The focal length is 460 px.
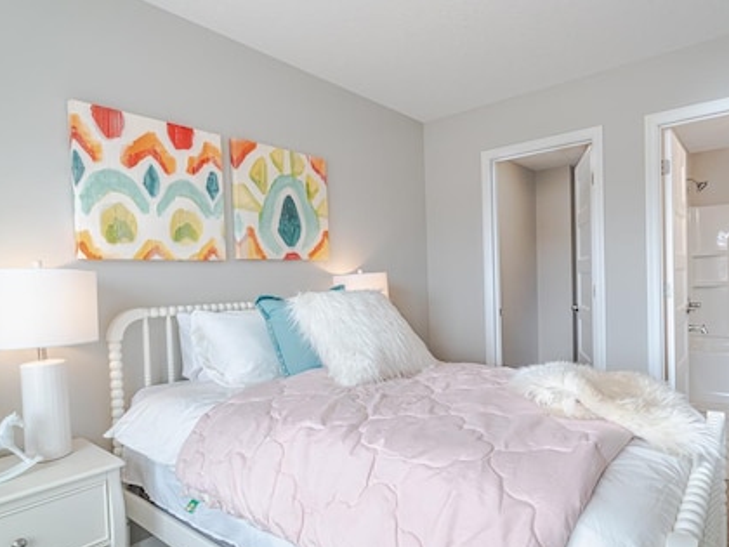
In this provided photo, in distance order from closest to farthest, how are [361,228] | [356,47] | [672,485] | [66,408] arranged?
[672,485], [66,408], [356,47], [361,228]

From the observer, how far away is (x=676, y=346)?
8.88 ft

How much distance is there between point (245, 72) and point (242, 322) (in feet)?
4.58

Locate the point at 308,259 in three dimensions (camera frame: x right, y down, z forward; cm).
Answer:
(-32, -7, 286)

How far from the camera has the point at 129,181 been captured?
2151 mm

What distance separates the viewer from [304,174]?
285 cm

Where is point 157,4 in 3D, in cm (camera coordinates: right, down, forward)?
(-93, -122, 231)

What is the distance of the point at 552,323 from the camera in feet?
15.1

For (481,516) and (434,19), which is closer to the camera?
(481,516)

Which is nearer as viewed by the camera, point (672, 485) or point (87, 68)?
point (672, 485)

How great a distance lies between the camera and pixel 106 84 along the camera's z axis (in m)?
2.15

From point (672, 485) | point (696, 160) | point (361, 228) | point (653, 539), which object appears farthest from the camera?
point (696, 160)

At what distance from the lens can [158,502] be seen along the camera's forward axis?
71.7 inches

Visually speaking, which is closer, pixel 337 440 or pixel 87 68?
pixel 337 440

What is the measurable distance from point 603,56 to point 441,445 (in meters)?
2.63

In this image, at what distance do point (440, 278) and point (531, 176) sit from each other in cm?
181

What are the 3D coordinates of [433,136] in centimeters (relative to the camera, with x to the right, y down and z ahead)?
(58, -110, 378)

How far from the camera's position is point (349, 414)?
4.61 feet

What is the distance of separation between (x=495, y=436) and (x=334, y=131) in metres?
2.43

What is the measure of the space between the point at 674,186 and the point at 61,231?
3.24 m

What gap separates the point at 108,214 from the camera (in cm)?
209

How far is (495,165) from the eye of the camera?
3.48 metres

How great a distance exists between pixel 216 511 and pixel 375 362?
0.77 meters
